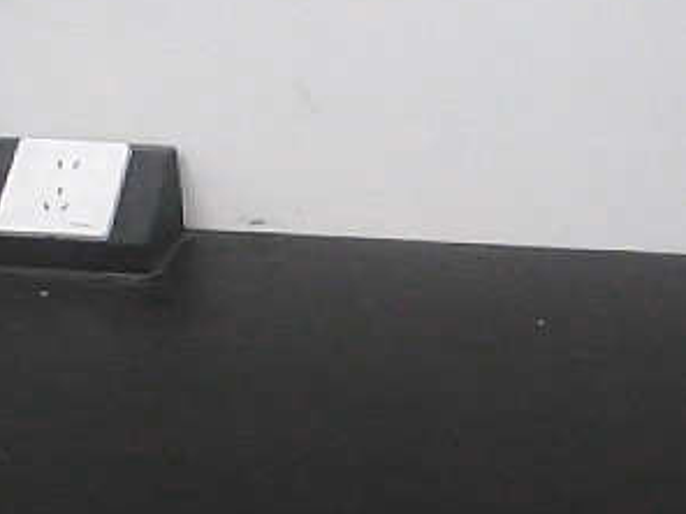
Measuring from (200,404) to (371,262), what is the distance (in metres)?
0.220

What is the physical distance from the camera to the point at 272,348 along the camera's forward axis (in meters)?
0.721

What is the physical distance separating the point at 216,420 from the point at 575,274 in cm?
30.3

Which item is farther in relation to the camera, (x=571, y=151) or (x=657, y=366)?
(x=571, y=151)

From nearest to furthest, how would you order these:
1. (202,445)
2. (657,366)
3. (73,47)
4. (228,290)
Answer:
(202,445), (657,366), (228,290), (73,47)

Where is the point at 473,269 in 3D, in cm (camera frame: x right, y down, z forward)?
(9.4, 0.9, 82.3)

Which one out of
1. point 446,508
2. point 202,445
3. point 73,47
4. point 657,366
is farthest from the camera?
point 73,47

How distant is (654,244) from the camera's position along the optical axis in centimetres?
84.2

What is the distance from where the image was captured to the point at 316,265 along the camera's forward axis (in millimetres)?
836

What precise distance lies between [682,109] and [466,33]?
16.0 cm

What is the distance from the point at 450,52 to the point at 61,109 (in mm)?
296

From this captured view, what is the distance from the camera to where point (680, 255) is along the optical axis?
83.7 centimetres

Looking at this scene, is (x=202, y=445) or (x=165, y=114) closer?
(x=202, y=445)

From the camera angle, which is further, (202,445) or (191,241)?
(191,241)

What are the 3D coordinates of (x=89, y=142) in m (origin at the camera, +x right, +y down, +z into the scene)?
(-0.189, -0.085, 0.869)

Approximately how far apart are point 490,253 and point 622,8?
0.639ft

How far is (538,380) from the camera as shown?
67.5 centimetres

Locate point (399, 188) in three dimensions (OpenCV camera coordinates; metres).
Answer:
(0.043, -0.051, 0.859)

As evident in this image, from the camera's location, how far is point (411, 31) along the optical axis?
81.3cm

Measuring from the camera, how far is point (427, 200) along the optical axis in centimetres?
86.0

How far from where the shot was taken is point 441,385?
67.2 cm

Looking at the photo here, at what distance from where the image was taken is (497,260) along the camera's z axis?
834 mm
